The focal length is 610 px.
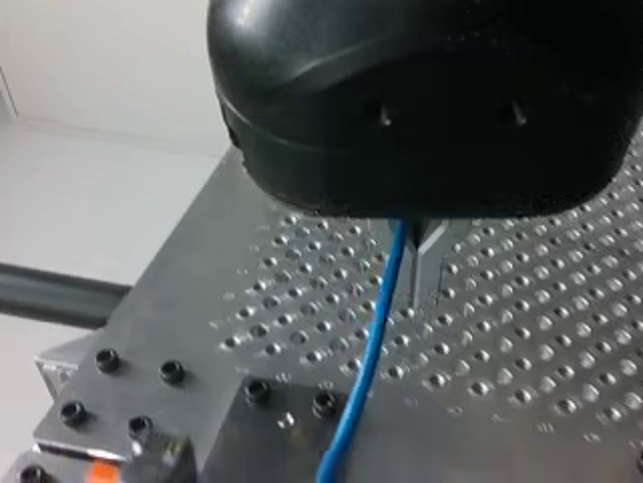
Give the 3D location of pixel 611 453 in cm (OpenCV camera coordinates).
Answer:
(12.6, 9.2, 25.6)

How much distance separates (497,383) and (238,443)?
0.402 ft

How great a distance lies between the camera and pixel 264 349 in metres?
0.298

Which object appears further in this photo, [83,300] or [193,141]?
[193,141]

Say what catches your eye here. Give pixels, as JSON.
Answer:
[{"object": "cable", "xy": [366, 353]}]

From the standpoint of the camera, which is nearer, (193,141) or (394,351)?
(394,351)

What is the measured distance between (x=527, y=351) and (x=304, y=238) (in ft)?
0.464

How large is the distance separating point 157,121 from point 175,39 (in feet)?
0.800

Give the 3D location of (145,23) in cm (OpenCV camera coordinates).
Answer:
(-39.6, -49.4, 144.0)

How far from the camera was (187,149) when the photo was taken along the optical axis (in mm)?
1648

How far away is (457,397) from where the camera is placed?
0.911 feet

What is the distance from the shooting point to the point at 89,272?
132.5 cm

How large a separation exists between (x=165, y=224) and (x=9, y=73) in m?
0.612

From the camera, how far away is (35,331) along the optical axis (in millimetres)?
1227

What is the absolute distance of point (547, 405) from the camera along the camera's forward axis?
275mm

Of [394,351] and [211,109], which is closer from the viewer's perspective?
[394,351]

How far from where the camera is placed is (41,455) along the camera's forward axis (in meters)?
0.253

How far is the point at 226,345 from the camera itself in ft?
0.985
